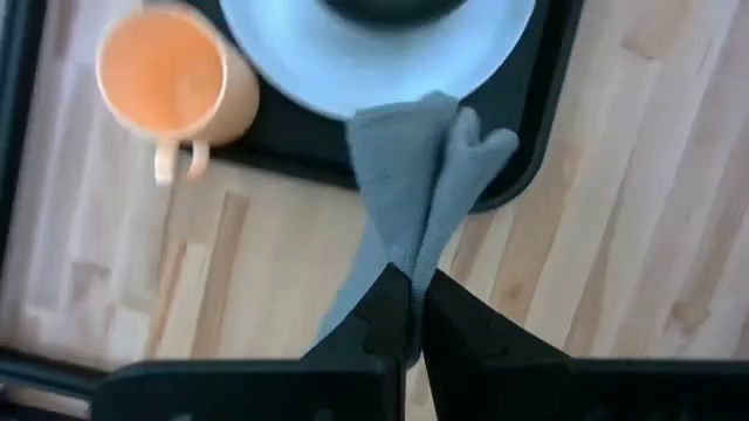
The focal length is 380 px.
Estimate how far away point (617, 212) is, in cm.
35.7
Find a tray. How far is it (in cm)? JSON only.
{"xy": [293, 144], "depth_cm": 34.1}
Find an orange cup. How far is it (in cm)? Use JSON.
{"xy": [176, 75], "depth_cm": 29.7}
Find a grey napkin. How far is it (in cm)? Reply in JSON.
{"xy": [427, 165], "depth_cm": 8.4}
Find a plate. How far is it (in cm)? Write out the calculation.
Pixel: (344, 66)
Edges: (251, 59), (504, 59)
Apparent size = 504 - 251 = 253 px
True size ≈ 21.6 cm
Depth = focal length * true size / apparent size = 380 * 21.6 / 253 = 32.4 cm
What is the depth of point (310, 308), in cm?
36.1
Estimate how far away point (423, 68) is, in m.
0.332
